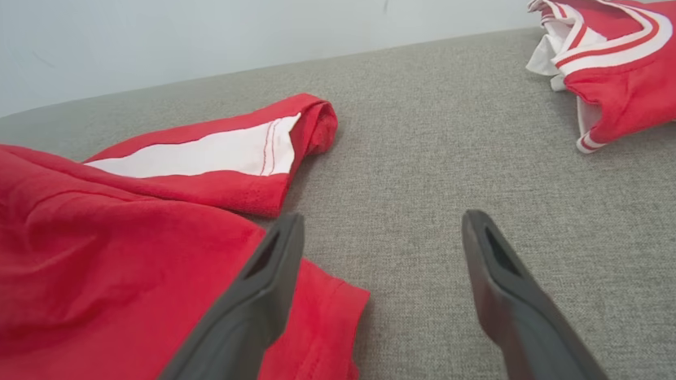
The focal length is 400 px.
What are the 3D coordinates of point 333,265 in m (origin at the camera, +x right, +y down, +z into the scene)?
(-0.002, 0.034, 0.183)

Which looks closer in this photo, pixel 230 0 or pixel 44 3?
pixel 230 0

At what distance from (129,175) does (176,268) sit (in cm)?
8.4

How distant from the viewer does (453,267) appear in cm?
16.4

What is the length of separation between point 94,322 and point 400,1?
0.454 meters

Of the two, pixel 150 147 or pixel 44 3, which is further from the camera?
pixel 44 3

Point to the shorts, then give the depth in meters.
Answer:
(38, 257), 0.205 meters

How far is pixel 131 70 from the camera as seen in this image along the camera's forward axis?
63.9cm

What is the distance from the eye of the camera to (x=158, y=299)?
187 millimetres

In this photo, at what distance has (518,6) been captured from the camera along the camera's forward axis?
45.4 cm

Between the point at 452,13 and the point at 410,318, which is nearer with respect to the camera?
the point at 410,318

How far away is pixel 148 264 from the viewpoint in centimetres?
19.6

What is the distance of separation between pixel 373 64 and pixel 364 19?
0.202m

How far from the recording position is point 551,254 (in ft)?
0.506

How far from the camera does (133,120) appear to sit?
0.369 m

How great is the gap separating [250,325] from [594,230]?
146 millimetres

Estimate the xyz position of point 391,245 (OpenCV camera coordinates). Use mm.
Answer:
(24, 25, 181)

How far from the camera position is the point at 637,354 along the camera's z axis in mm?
121
